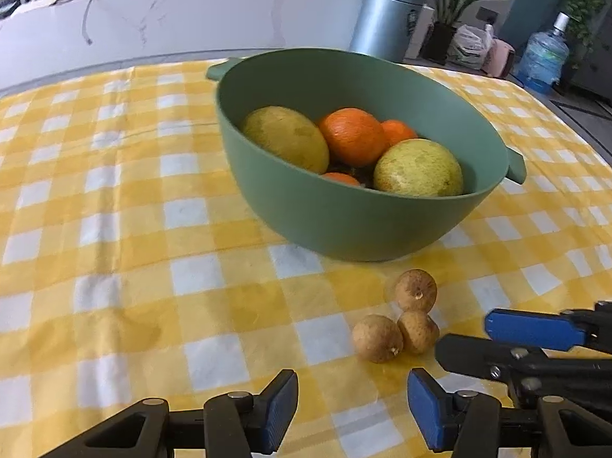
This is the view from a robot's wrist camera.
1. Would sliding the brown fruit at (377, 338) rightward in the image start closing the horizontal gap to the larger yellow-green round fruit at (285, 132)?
no
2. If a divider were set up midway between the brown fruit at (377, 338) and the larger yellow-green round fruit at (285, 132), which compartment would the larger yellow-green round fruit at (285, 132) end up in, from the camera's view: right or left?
left
